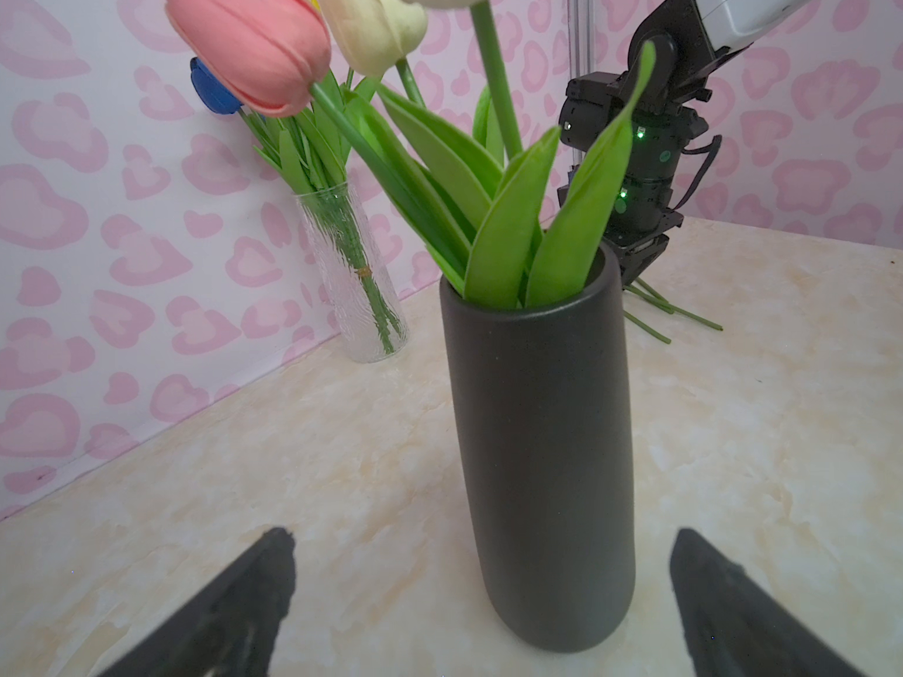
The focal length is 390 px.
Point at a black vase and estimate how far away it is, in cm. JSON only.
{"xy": [536, 364], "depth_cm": 13.2}
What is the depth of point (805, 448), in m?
0.301
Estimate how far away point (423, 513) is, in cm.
31.6
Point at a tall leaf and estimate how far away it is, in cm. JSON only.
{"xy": [564, 259], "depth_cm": 12.4}
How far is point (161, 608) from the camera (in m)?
0.294
